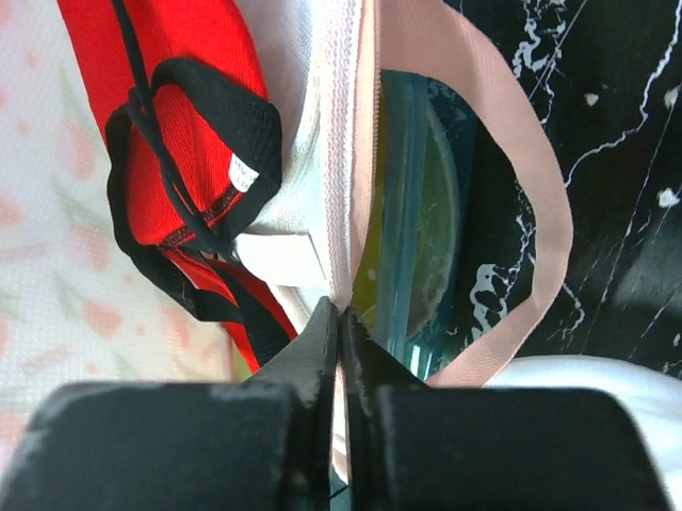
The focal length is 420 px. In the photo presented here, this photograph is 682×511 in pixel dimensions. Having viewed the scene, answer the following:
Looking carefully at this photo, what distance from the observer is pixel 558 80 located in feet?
0.576

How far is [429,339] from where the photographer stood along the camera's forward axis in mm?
269

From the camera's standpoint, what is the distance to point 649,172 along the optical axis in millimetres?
159

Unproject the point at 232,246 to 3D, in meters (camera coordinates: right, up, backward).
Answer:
(-0.041, 0.005, -0.153)

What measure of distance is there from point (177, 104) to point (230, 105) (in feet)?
0.105

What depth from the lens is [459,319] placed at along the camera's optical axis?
251mm

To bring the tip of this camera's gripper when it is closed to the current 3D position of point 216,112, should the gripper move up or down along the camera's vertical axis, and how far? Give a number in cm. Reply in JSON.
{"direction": "up", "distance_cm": 6.2}

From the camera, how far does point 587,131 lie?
0.564ft

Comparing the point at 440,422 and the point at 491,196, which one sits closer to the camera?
the point at 440,422

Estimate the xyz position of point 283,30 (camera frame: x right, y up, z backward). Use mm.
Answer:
(-16, 61, -111)

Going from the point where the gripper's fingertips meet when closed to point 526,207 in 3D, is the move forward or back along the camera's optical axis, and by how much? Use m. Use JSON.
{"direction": "forward", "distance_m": 0.051}

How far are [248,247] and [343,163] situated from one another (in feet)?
0.179

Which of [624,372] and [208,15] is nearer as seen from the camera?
[208,15]

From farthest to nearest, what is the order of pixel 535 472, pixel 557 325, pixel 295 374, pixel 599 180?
1. pixel 557 325
2. pixel 599 180
3. pixel 295 374
4. pixel 535 472

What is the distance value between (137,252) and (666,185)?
227 mm

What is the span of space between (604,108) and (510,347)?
10.4 cm

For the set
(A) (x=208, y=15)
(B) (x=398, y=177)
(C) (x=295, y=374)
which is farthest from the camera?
(B) (x=398, y=177)

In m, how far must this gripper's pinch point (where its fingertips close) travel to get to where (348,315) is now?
0.026

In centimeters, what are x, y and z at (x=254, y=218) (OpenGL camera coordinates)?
(-3.0, 1.4, -13.8)

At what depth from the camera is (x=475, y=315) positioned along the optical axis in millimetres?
241

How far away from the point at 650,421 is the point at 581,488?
14.4 cm

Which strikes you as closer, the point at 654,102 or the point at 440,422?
the point at 440,422

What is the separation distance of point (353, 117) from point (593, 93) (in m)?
0.120

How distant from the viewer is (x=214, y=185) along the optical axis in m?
0.137

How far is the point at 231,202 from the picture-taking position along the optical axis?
13.6 cm

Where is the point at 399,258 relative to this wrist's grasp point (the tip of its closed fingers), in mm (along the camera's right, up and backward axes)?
(23, 20, -14)

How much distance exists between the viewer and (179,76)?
0.125m
